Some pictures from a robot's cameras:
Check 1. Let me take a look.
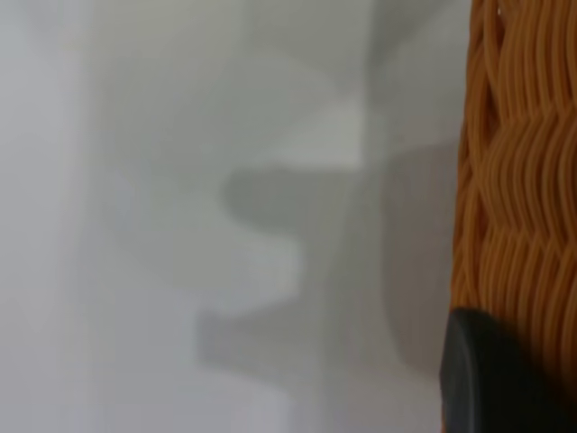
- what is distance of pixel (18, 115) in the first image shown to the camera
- 27.3 cm.
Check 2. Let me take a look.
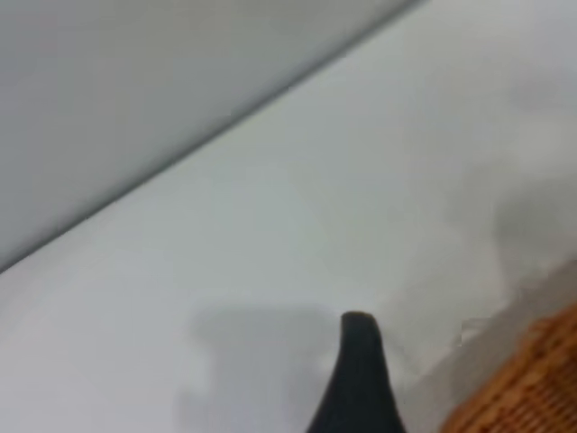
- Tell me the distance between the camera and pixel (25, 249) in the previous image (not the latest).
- 27.5 cm.
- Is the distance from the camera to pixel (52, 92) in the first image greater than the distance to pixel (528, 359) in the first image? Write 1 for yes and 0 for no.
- 1
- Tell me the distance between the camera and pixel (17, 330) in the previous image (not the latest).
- 27.7 cm.
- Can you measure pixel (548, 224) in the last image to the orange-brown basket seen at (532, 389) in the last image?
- 13.5 cm.
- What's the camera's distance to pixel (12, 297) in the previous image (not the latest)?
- 27.7 cm.
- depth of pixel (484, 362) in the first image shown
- 10.2 cm.
